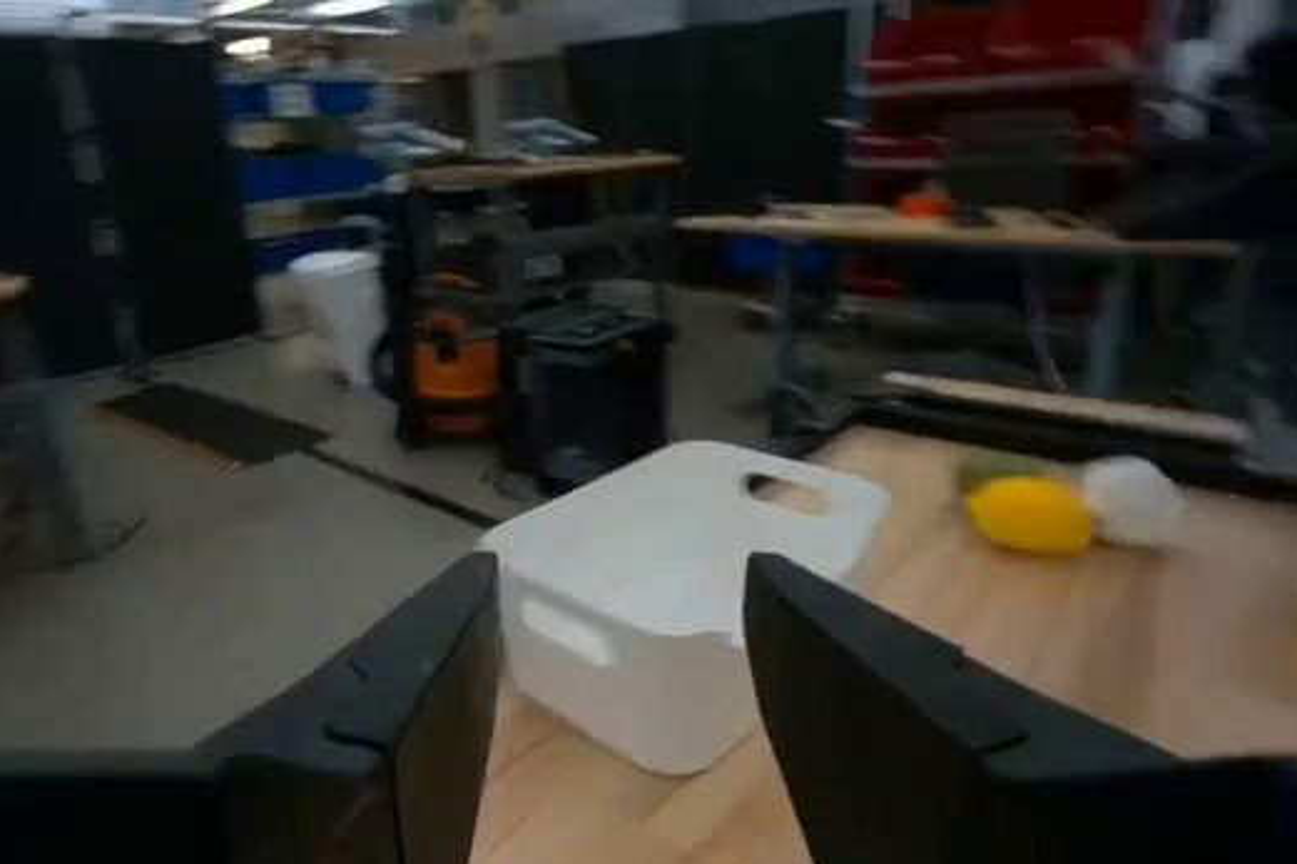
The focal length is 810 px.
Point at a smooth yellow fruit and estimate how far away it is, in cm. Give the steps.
Location: (1031, 511)
Edge pixels: (1030, 479), (1030, 551)
Size in the image = 551 - 479 = 72 px
Actual size ~ 4.6 cm
Depth = focal length * actual size / size in the image = 810 * 4.6 / 72 = 51.7 cm
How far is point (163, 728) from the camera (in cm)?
162.1
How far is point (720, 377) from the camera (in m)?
3.605
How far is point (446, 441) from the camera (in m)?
3.091
